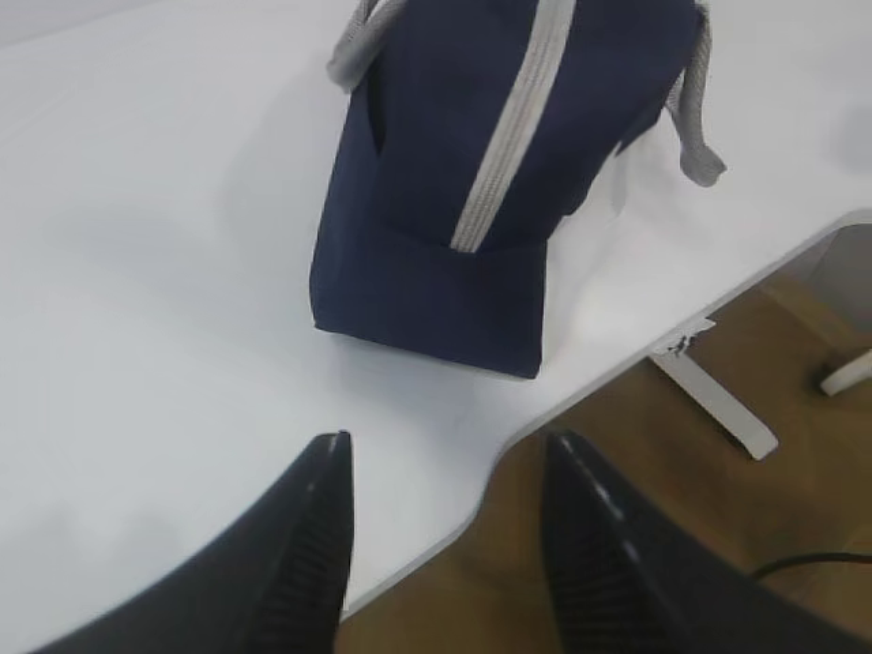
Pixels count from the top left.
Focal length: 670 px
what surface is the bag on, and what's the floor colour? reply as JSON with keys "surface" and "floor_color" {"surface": "white tabletop", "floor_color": "brown"}
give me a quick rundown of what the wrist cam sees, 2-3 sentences A navy fabric bag with a grey stripe down the middle and grey straps sits on a white tabletop. Past the table's edge there's a brown floor with a pale metal bar and a dark cable. The two dark gripper fingers show at the bottom of the frame.
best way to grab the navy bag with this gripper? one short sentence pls Close the jaws on one of its grey strap handles and lift gently, since the fabric body is soft and may fold.
how far is the lunch bag @ x=450, y=205 in front of gripper along the direction its pointing approx. 20.5 cm
